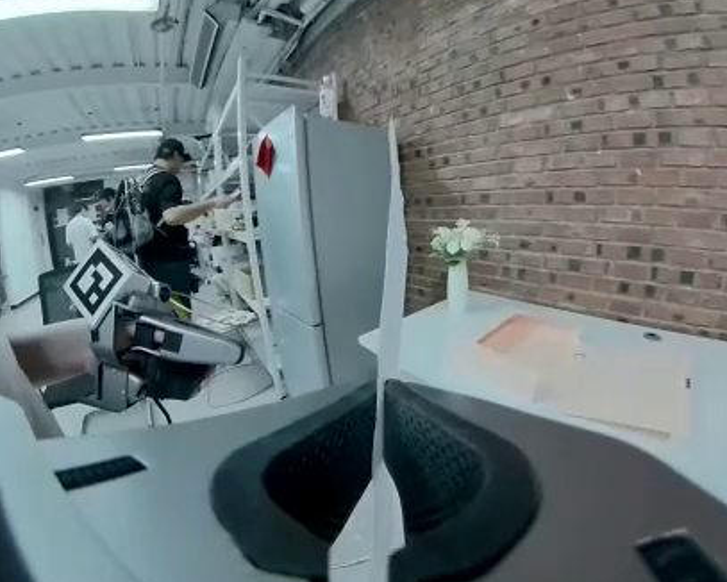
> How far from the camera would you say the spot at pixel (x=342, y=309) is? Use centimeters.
118.6 cm
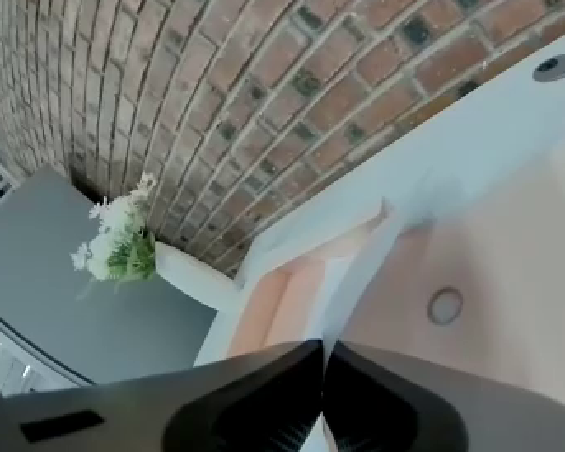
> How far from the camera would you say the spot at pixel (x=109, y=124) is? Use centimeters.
60.0 cm
